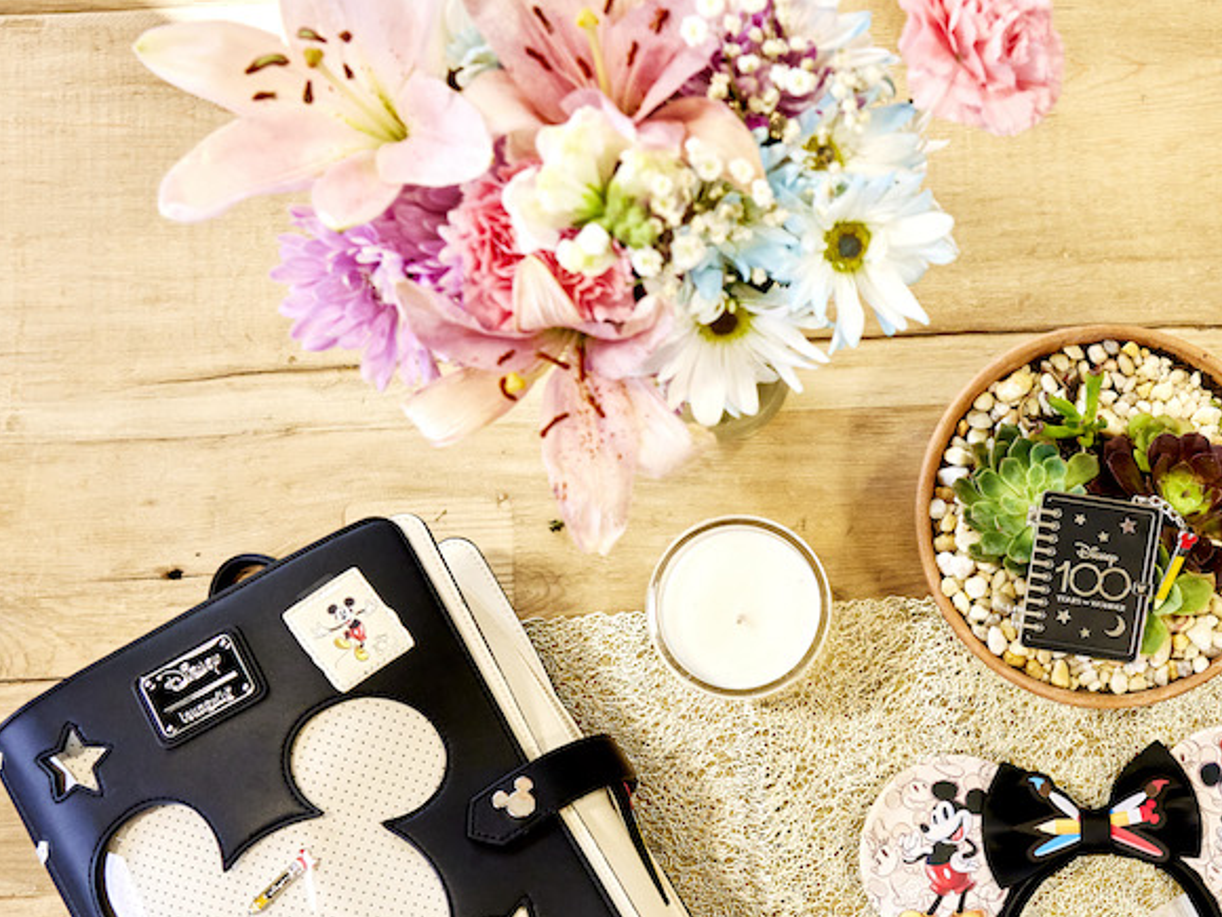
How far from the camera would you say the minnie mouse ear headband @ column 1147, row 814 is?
0.852 m.

